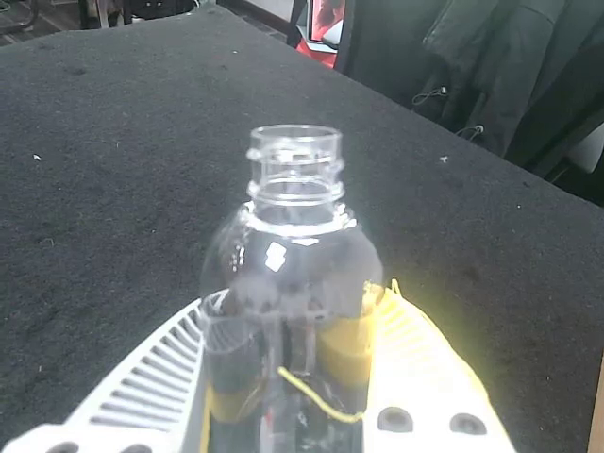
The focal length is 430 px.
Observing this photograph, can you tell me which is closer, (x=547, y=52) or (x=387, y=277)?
(x=387, y=277)

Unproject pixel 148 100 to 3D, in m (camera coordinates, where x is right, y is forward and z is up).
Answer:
(-0.121, 0.364, 0.102)

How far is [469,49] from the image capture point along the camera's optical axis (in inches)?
21.65

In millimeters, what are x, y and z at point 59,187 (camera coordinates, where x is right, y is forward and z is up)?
(-149, 277, 22)

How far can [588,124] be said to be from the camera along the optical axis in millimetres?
628

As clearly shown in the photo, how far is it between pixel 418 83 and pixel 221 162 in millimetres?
420

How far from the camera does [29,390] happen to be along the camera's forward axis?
18.7 centimetres

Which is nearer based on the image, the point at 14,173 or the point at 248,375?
the point at 248,375

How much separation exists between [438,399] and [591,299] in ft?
0.970

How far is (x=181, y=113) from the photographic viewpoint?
36.0 cm

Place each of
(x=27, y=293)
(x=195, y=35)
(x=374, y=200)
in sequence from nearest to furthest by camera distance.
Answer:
(x=27, y=293), (x=374, y=200), (x=195, y=35)

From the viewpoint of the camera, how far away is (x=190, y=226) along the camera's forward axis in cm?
27.5

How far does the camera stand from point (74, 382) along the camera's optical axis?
193 millimetres

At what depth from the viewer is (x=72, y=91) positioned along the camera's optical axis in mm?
352

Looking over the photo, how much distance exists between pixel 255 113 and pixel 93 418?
0.330 metres

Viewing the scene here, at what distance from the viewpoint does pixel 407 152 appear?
394 mm

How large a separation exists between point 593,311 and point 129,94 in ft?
1.289

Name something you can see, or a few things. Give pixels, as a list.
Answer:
- clear bottle (293, 237)
